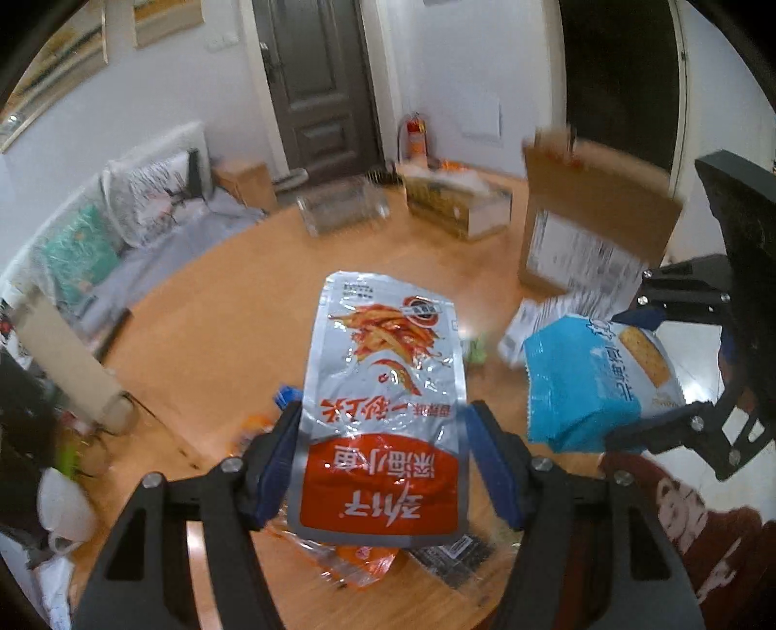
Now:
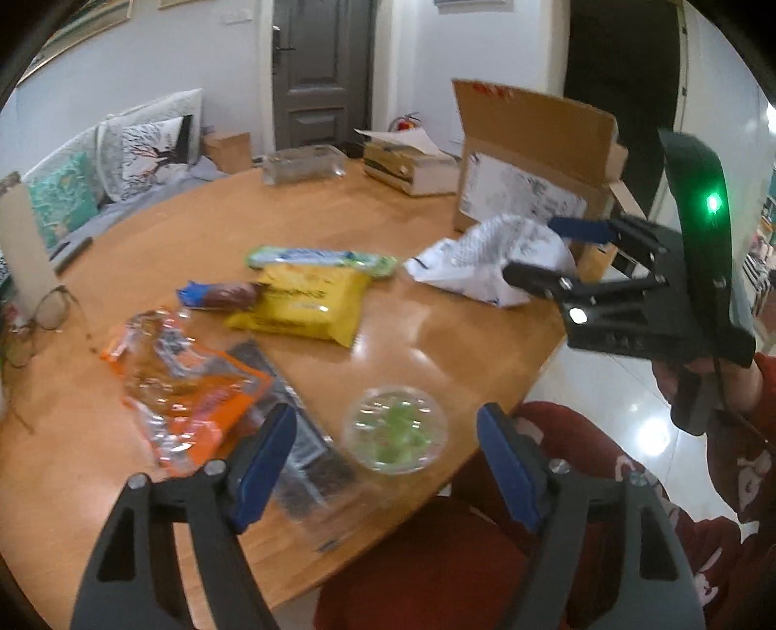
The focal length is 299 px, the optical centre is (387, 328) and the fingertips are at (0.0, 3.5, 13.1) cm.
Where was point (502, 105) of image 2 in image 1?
[574, 175]
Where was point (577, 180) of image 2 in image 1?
[640, 242]
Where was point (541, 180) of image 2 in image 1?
[607, 242]
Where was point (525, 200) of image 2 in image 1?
[592, 262]
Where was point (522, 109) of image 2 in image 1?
[592, 180]
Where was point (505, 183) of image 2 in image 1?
[572, 244]
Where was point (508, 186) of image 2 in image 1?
[575, 248]
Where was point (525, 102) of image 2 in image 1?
[597, 175]
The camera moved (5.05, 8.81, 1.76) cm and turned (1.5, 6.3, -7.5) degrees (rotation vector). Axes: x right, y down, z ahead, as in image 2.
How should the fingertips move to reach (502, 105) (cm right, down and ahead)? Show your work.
In image 1: (574, 175)
Lens distortion: too large to triangulate
Depth ≈ 19.0 cm
Right of the camera ≈ 10.0 cm
Down from the camera ≈ -19.3 cm
From the fingertips = (right, down, depth) − fingertips = (10.0, -19.3, 19.0) − (0.0, 3.5, 13.1) = (10.0, -22.8, 5.9) cm
Between the fingers? no
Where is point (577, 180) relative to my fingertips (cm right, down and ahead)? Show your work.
In image 1: (640, 242)
Lens distortion: too large to triangulate
Depth ≈ 19.6 cm
Right of the camera ≈ 16.5 cm
Down from the camera ≈ -12.8 cm
From the fingertips = (right, down, depth) − fingertips = (16.5, -12.8, 19.6) − (0.0, 3.5, 13.1) = (16.5, -16.3, 6.5) cm
Between the fingers? no
